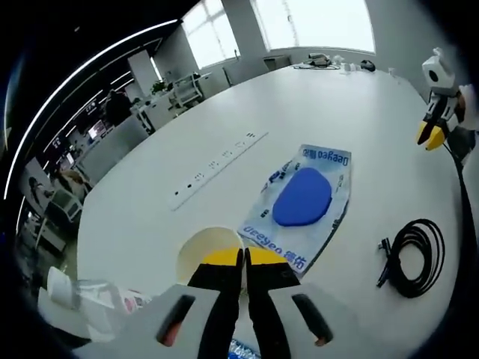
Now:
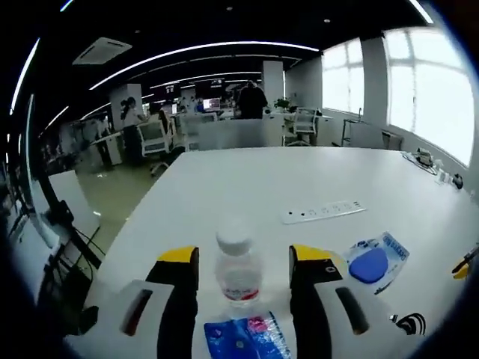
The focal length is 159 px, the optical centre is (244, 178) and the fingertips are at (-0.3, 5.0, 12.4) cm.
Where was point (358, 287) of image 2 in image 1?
[302, 236]
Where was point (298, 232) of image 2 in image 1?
[191, 211]
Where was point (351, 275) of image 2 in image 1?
[282, 227]
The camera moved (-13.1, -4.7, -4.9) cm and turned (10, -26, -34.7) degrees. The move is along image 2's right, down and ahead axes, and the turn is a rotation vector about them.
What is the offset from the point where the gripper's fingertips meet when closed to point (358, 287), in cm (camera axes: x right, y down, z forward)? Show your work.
Match in image 1: (302, 236)
Lens distortion: too large to triangulate
Depth by eye ≈ 17.5 cm
Right of the camera ≈ 20.7 cm
Down from the camera ≈ 19.8 cm
Offset = (right, down, depth) - fingertips = (20.7, 19.8, 17.5) - (-0.3, 5.0, 12.4) = (21.0, 14.8, 5.1) cm
Between the fingers? no
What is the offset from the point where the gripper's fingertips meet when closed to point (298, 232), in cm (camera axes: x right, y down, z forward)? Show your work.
Match in image 1: (191, 211)
Lens distortion: too large to triangulate
Depth by eye ≈ 33.6 cm
Right of the camera ≈ 12.5 cm
Down from the camera ≈ 12.7 cm
Offset = (right, down, depth) - fingertips = (12.5, 12.7, 33.6) - (-0.3, 5.0, 12.4) = (12.8, 7.7, 21.2) cm
Between the fingers? no
